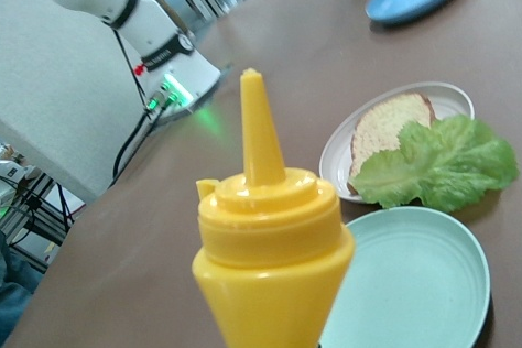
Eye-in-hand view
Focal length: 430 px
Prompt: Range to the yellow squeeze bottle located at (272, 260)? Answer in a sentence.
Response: The estimated depth of the yellow squeeze bottle located at (272, 260) from the camera is 11.3 cm.

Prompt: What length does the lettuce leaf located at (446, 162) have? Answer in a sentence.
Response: End to end, the lettuce leaf located at (446, 162) spans about 16.5 cm.

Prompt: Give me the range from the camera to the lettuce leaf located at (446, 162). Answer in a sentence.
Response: In camera coordinates, the lettuce leaf located at (446, 162) has a depth of 43.5 cm.

